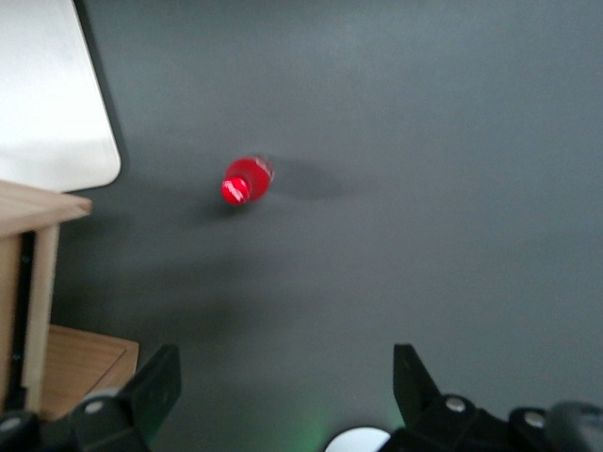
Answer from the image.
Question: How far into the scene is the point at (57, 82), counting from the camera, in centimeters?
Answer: 49.1 centimeters.

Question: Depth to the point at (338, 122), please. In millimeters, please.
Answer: 510 millimeters.

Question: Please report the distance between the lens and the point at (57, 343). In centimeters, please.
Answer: 54.4 centimeters.

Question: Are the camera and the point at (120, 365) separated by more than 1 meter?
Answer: No.

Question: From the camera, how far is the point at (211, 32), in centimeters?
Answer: 47.9 centimeters.

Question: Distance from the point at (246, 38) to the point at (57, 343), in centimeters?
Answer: 52.5 centimeters.

